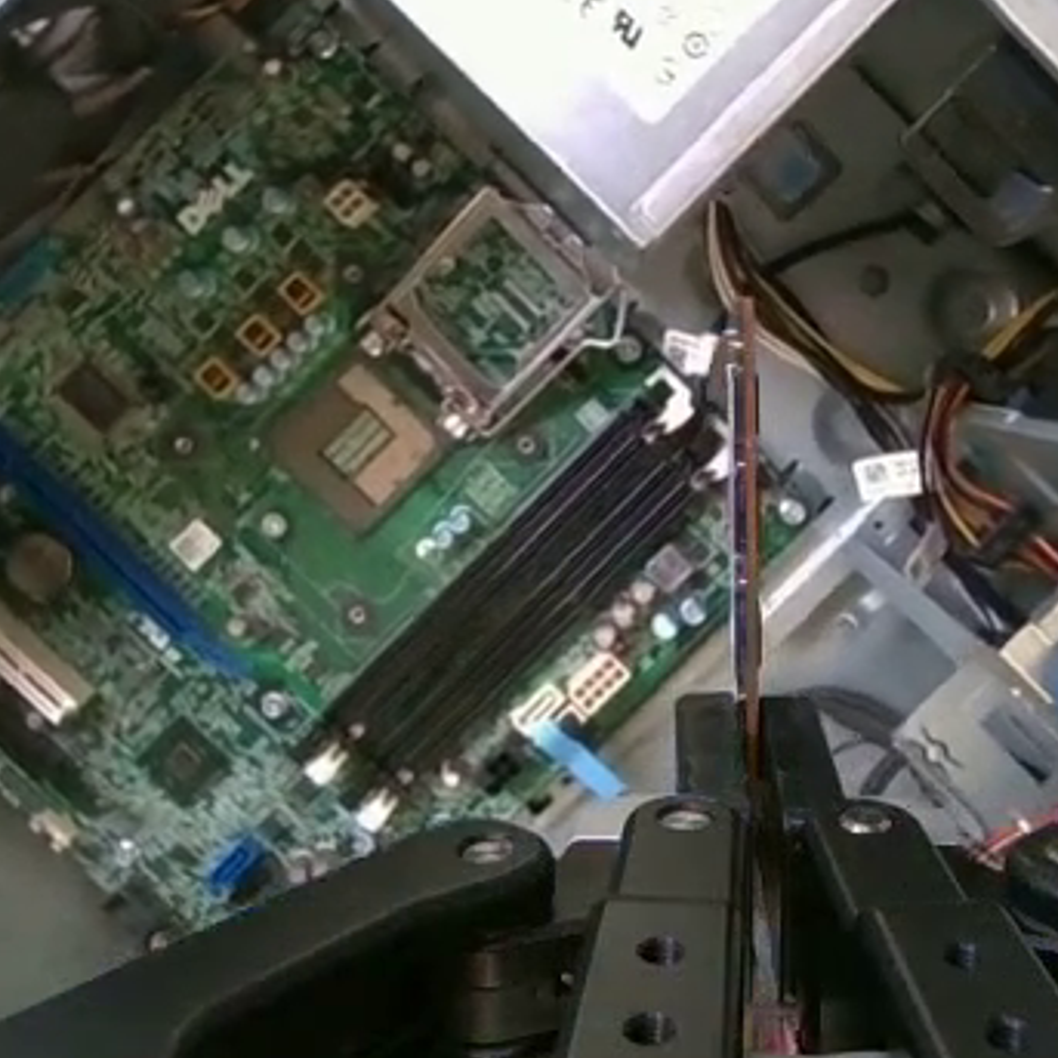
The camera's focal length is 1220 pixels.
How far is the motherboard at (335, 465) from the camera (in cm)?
38.5
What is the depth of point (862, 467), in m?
0.362
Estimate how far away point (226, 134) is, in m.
0.373
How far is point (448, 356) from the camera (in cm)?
37.1
